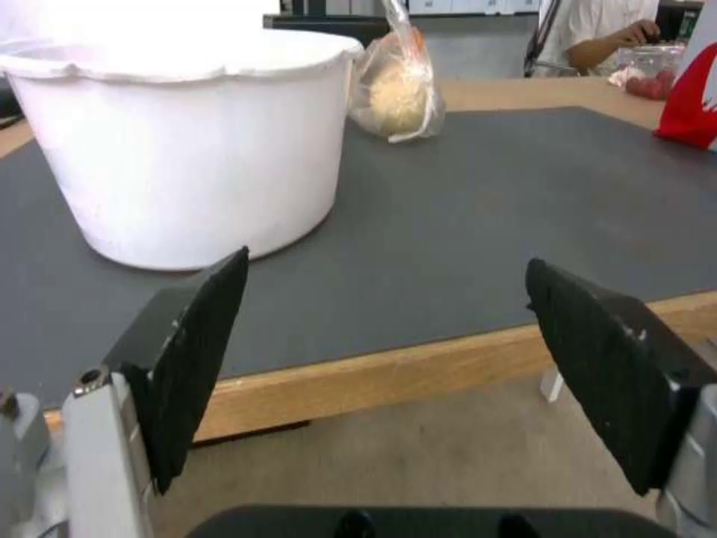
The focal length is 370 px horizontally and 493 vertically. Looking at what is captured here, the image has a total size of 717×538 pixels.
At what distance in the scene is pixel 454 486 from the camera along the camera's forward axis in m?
1.09

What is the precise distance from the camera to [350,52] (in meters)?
0.24

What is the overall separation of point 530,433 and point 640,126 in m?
0.92

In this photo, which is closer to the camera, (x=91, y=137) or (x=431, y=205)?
(x=91, y=137)

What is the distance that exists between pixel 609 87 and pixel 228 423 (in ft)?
3.00

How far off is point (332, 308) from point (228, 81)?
0.11 meters

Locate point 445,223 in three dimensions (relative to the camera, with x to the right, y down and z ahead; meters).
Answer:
(0.067, -0.027, 0.288)

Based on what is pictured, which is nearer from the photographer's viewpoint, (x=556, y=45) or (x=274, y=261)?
(x=274, y=261)

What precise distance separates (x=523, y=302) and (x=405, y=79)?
0.26 metres

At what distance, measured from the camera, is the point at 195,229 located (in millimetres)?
223

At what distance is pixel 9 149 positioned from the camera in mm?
408

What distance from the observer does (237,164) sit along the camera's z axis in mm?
212

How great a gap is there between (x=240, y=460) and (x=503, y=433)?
861mm

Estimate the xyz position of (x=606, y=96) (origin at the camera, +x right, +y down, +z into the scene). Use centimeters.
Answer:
(48.3, -25.4, 71.2)

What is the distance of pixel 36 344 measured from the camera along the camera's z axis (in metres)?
0.18

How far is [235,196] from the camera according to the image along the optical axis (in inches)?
8.72

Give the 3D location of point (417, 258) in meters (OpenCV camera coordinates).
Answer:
(0.039, -0.006, 0.252)

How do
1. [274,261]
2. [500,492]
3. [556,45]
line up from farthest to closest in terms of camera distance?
[556,45]
[500,492]
[274,261]

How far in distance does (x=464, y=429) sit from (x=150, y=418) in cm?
128.5

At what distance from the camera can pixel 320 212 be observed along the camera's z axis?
279 millimetres

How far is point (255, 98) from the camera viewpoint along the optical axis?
0.655 ft

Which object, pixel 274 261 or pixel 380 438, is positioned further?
pixel 380 438

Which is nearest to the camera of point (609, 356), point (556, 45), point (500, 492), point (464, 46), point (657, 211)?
point (609, 356)
